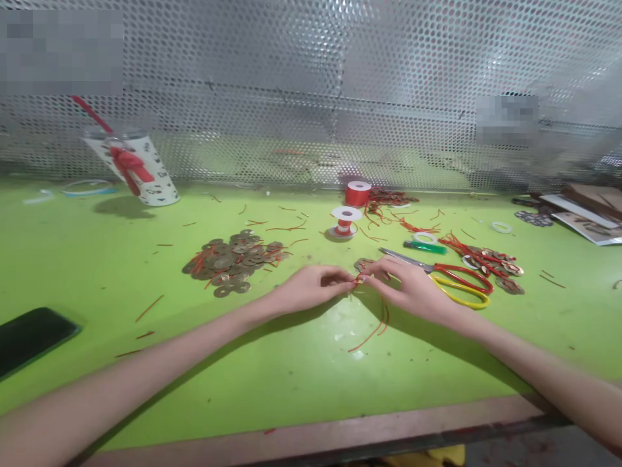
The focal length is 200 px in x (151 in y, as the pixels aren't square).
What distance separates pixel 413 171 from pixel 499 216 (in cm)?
38.4

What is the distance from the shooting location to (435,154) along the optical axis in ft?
2.618

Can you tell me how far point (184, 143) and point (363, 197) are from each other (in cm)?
55.7

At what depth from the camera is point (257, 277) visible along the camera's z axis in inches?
13.43

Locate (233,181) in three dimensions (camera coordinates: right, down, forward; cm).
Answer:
(-21.5, -19.7, 62.1)

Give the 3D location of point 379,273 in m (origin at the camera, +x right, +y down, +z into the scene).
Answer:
(0.103, 0.078, 0.289)

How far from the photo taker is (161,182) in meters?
0.475

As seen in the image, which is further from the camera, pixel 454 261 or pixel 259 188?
pixel 259 188

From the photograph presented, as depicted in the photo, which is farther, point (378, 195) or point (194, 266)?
point (378, 195)

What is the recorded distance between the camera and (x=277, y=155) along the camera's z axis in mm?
664

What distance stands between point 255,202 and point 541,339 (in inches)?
24.49

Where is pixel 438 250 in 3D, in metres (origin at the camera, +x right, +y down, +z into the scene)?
(0.266, 0.046, 0.389)

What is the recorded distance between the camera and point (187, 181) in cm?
61.0

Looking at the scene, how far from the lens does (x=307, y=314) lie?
11.27 inches

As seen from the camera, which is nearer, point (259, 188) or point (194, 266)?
point (194, 266)

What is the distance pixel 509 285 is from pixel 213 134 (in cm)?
84.2

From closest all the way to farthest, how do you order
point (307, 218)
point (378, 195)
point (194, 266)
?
point (194, 266), point (307, 218), point (378, 195)

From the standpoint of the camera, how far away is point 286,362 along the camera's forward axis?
0.236m

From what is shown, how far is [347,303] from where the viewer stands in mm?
296

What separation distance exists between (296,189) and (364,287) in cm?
41.8

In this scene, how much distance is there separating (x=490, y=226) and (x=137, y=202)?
2.777 ft

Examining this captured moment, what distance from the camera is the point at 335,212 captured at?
15.79 inches

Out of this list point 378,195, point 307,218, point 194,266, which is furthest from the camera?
point 378,195
